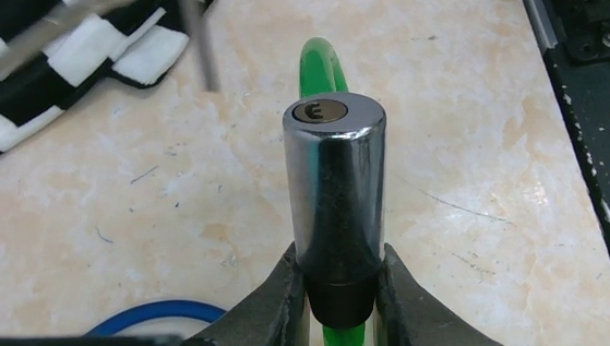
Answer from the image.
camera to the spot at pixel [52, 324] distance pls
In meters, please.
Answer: Looks like 0.341 meters.
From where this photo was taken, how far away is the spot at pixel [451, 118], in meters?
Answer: 0.367 meters or so.
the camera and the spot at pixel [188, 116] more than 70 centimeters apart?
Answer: No.
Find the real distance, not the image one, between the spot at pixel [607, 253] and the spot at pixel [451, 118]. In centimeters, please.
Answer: Around 15.0 centimeters.
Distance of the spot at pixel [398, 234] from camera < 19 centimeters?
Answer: No.
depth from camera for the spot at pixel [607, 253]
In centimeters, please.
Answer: Somewhere near 31.2 centimeters.
